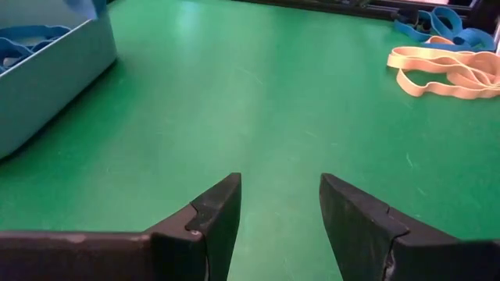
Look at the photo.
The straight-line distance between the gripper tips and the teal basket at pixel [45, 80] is 28.4 cm.
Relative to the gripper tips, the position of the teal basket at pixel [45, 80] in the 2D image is higher.
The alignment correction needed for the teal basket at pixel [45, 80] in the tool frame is 22.6 cm left and 2.8 cm up.
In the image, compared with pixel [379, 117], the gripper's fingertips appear lower.
